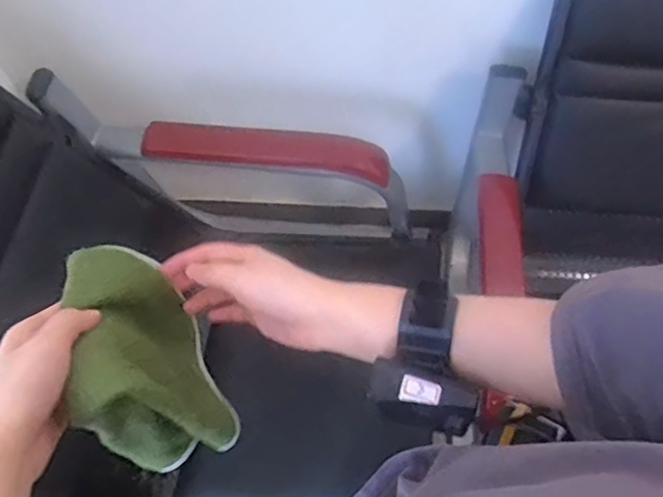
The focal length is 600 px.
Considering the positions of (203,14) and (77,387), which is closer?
(77,387)

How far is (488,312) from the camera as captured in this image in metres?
0.39

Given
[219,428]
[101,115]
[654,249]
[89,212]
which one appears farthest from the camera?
[101,115]

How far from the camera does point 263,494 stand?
3.081ft

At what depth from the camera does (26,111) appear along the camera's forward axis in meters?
0.86

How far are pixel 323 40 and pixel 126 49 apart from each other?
360 millimetres

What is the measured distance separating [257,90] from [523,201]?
22.23 inches

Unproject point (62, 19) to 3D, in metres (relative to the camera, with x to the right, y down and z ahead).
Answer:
(-0.453, -0.390, 1.055)

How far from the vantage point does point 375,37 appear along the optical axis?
1082 millimetres

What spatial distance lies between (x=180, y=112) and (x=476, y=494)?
107.3 cm

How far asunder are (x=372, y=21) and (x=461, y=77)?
188mm

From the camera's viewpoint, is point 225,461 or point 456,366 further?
point 225,461

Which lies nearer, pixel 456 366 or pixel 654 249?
pixel 456 366

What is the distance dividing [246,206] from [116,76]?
15.89 inches

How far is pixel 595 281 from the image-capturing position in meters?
0.37

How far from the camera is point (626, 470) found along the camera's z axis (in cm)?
24.5

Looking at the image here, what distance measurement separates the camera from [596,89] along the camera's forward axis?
86.9 cm

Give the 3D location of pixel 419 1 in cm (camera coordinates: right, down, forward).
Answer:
(15.1, -42.1, 100.3)

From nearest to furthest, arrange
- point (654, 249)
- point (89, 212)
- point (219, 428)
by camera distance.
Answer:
point (219, 428) → point (89, 212) → point (654, 249)

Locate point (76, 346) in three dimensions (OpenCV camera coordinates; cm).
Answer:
(-15.4, 5.9, 38.2)

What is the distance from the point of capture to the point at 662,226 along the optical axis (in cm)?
99.7

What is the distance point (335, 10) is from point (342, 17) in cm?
1.7

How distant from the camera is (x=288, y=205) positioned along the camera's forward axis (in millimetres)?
1414
